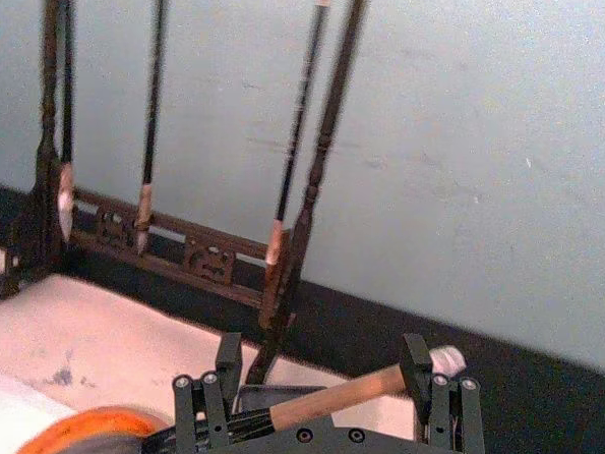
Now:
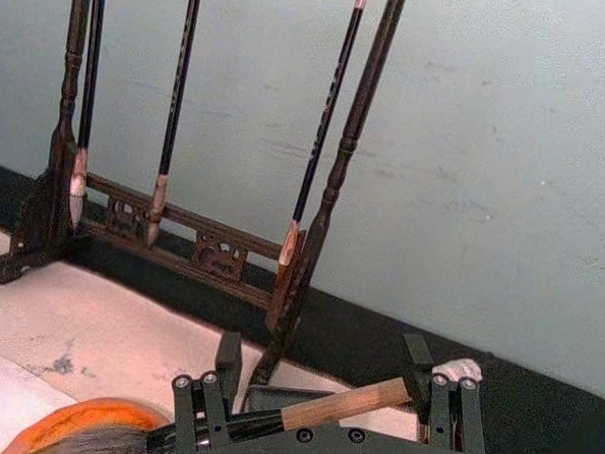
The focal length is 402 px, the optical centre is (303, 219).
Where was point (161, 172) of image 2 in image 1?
[145, 181]
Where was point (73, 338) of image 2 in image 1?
[72, 349]
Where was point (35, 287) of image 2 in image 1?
[32, 302]
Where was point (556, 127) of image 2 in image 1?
[536, 106]
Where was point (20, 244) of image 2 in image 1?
[15, 261]
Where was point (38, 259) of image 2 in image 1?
[33, 274]
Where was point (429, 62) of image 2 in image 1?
[405, 50]
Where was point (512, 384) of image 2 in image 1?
[510, 362]
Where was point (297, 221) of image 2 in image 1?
[280, 221]
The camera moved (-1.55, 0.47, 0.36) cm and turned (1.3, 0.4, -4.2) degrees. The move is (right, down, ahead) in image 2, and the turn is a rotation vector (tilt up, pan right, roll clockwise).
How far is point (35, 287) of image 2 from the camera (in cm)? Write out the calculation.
In image 1: (32, 302)
Lens distortion: small
Corrected for the turn = (32, 302) rotated by (-1.3, -0.4, 4.2) degrees = (21, 292)
Disparity in x = 21 - 35 = -14 px
Pixels from centre = 21 - 303 = -282 px
Depth = (focal length * move right - pixels from centre * move ahead) / disparity = (402 * (-1.55) - (-282) * 0.36) / (-14) = (-623.1 - (-101.52)) / (-14) = -521.58 / (-14) = 37.3 cm
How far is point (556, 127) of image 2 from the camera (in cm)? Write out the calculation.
In image 1: (536, 106)
Lens distortion: small
Corrected for the turn = (536, 106) rotated by (-1.3, -0.4, 4.2) degrees = (538, 133)
Disparity in x = 538 - 556 = -18 px
Pixels from centre = 538 - 303 = 235 px
Depth = (focal length * move right - pixels from centre * move ahead) / disparity = (402 * (-1.55) - 235 * 0.36) / (-18) = (-623.1 - 84.6) / (-18) = -707.7 / (-18) = 39.3 cm
